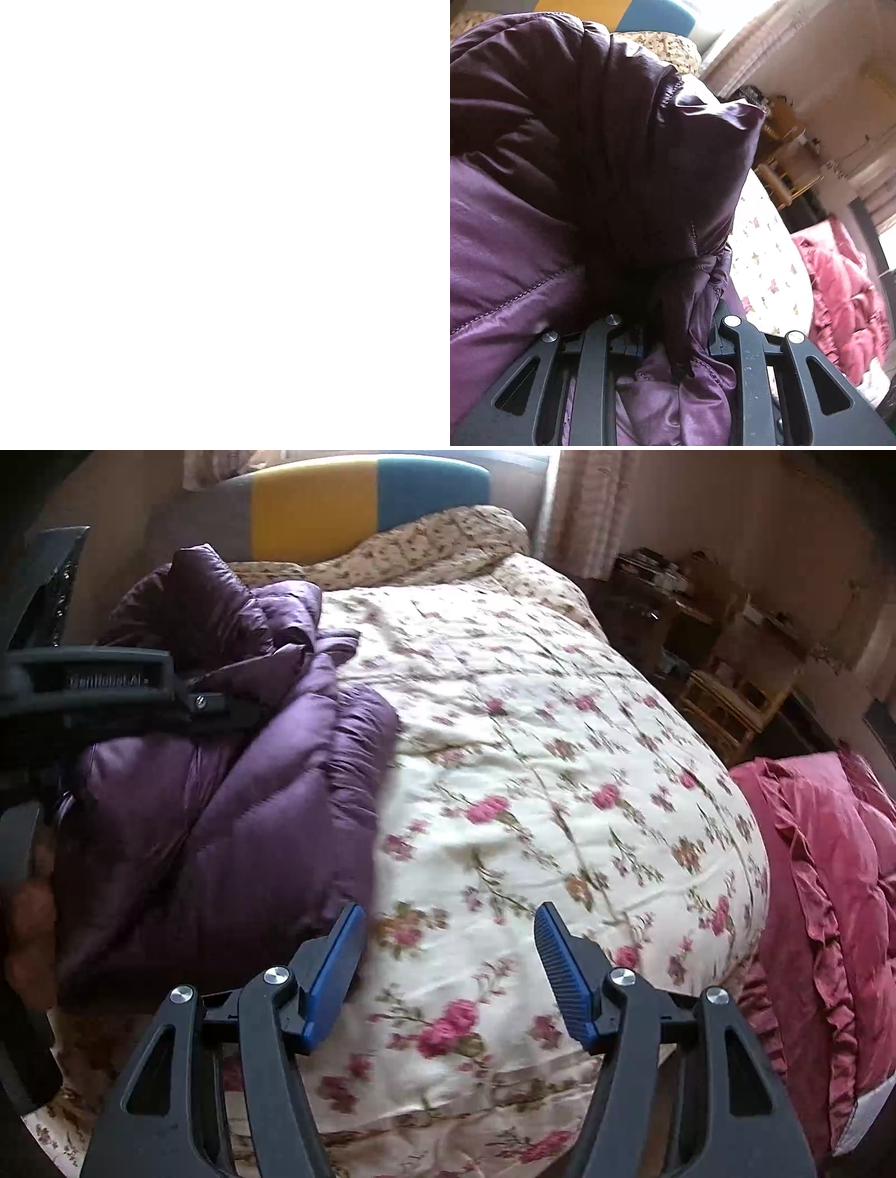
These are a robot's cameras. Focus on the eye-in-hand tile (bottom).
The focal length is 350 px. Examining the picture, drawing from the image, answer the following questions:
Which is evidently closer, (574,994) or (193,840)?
(574,994)

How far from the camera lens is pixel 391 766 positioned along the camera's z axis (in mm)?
215

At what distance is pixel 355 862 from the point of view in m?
0.140

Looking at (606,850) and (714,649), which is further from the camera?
(714,649)

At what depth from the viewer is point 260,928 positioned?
11.1 centimetres

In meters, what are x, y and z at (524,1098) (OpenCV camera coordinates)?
(0.037, 0.132, 0.125)

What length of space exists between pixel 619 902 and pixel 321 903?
6.04 inches

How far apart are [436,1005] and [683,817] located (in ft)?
0.711

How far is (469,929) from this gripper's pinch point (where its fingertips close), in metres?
0.033

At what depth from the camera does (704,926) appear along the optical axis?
16.9 centimetres

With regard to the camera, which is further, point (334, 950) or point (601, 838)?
point (601, 838)

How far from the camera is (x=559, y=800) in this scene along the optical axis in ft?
0.704

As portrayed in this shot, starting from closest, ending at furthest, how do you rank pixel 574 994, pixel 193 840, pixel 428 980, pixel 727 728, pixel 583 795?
pixel 574 994 → pixel 193 840 → pixel 428 980 → pixel 583 795 → pixel 727 728

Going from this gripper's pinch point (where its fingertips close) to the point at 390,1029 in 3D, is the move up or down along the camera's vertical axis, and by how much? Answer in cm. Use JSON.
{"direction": "down", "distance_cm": 5.1}

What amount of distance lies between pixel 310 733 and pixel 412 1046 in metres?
0.147

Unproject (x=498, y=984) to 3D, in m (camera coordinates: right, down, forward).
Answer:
(0.023, 0.072, 0.145)

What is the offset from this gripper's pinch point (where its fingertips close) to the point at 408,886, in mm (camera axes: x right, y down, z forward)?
(-21, -7, 37)

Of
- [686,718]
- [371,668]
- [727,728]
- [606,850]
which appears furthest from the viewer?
[686,718]

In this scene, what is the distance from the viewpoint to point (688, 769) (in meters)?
0.254

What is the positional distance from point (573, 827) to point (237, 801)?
18.0cm

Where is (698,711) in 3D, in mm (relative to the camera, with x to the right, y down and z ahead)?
(976, -443, 1026)

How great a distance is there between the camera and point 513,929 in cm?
16.0

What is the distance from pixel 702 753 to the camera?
278mm

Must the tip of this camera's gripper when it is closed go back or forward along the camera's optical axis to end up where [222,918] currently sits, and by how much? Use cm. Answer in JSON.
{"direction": "back", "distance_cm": 2.4}

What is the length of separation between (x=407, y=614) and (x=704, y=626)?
1.490 meters

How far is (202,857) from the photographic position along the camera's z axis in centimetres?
10.6

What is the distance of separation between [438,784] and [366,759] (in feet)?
0.175
